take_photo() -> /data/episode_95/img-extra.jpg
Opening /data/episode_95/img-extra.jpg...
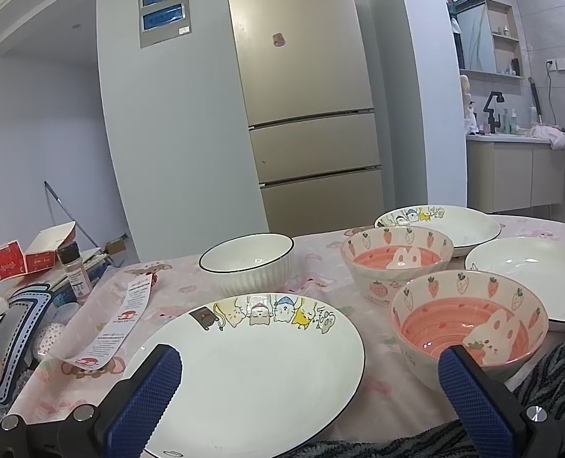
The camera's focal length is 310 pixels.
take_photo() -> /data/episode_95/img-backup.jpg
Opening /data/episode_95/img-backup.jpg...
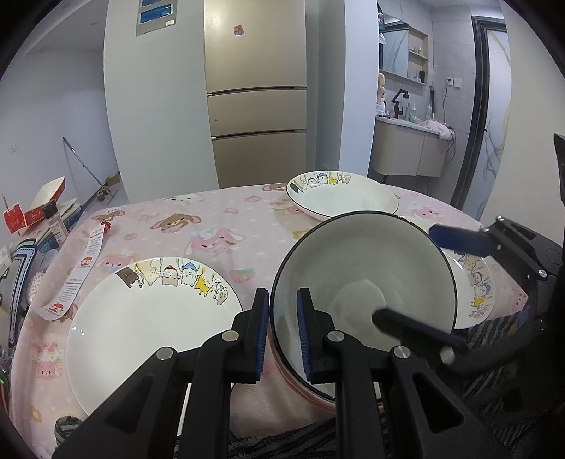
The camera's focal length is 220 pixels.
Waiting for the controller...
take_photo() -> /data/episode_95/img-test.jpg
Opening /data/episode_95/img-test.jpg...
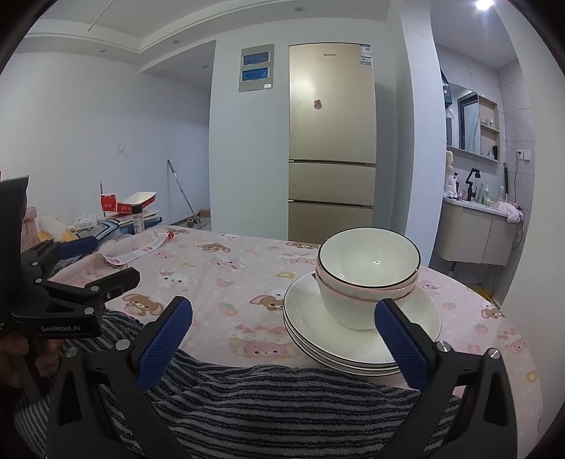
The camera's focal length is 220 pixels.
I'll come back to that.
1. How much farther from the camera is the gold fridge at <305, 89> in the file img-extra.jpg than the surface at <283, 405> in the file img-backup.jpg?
1033 mm
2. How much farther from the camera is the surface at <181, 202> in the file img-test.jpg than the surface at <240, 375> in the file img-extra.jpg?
2982 mm
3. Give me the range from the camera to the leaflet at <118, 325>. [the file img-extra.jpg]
368 mm
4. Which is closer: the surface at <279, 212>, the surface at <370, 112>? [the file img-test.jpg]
the surface at <370, 112>
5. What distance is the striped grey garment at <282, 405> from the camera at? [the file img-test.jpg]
120 mm
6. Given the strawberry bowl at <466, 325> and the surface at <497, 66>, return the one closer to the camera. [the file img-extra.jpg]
the strawberry bowl at <466, 325>
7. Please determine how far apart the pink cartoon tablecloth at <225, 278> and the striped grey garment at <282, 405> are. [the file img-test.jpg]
293 mm
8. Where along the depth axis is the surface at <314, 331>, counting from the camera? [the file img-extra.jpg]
276 mm
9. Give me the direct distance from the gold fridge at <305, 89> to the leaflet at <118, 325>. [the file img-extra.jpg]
1107 mm
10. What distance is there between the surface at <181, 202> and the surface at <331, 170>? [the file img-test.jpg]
2794 mm
